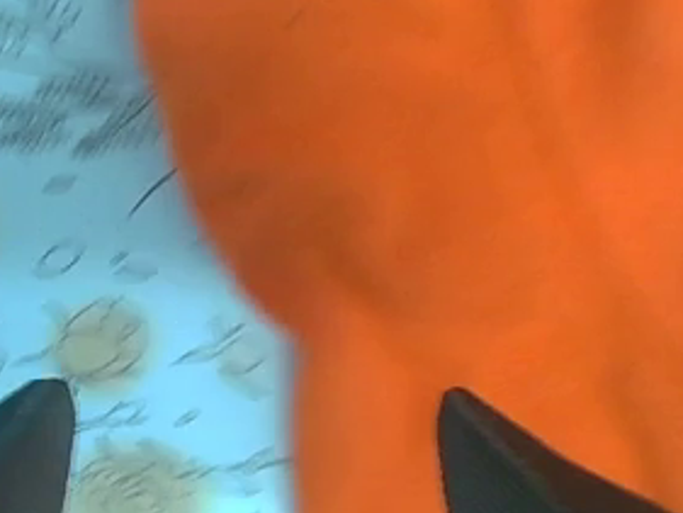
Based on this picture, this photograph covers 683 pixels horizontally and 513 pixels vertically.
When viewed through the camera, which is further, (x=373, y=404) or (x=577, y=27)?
(x=373, y=404)

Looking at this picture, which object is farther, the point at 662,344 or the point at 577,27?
the point at 662,344

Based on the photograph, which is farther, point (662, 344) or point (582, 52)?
point (662, 344)

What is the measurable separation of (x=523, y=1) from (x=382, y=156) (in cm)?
3.7

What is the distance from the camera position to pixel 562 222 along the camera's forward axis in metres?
0.193

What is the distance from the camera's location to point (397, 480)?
207mm

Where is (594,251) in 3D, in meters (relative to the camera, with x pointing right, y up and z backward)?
(0.050, 0.001, -0.195)

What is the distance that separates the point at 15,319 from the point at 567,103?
0.116 meters

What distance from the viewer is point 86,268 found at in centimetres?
18.8

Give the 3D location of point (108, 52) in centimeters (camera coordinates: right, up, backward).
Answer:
(-4.4, 3.8, -17.6)

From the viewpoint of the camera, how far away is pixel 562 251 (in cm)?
19.5

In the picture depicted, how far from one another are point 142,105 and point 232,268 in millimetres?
36

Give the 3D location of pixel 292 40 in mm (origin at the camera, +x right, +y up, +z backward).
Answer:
(-9, 39, -172)

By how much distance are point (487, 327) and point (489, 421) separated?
7.5cm

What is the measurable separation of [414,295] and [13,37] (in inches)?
3.63

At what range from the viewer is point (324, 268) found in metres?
0.190

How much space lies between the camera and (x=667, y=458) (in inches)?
8.46

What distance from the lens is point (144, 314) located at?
193mm

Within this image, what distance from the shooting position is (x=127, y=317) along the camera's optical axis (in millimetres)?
193

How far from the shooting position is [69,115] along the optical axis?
0.587 ft

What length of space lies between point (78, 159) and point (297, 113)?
4.3 cm
